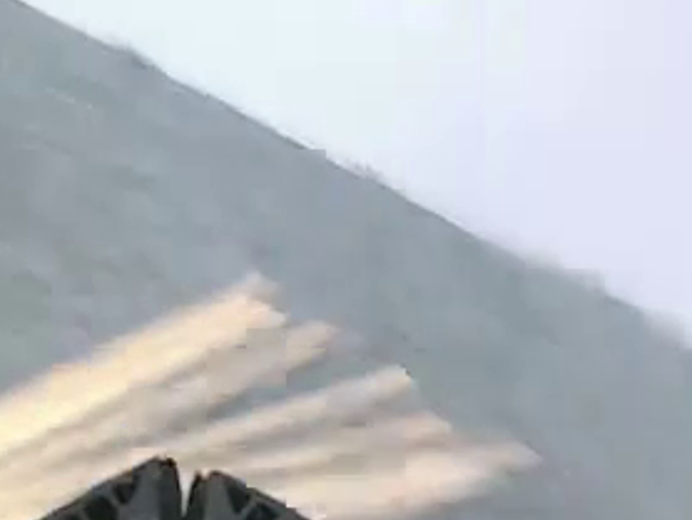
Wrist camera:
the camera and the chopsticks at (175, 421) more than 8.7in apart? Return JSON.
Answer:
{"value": true}
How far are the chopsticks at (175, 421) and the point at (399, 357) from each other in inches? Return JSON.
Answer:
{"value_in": 3.9}
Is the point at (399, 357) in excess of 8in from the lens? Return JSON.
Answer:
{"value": true}
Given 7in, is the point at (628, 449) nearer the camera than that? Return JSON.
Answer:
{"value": false}
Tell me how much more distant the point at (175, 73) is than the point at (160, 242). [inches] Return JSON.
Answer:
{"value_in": 5.0}
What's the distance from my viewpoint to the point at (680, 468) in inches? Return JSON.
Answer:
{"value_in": 17.0}
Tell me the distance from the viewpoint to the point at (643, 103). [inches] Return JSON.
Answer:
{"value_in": 19.3}
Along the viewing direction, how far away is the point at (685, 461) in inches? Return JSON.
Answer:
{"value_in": 17.2}
